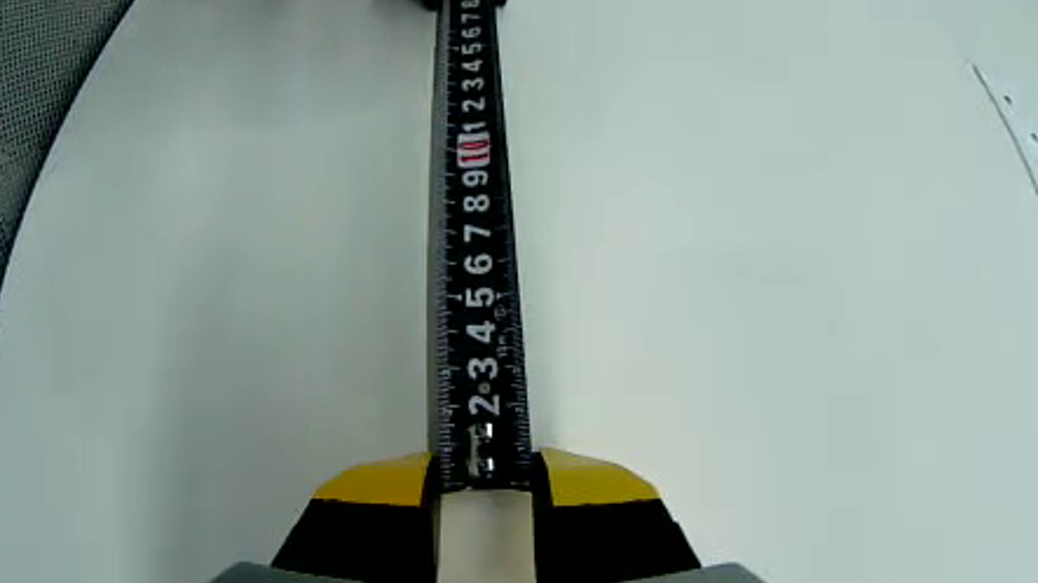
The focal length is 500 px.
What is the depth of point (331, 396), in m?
0.137
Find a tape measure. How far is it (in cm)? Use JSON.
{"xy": [483, 436], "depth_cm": 11.1}
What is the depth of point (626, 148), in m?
0.173
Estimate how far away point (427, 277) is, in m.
0.151
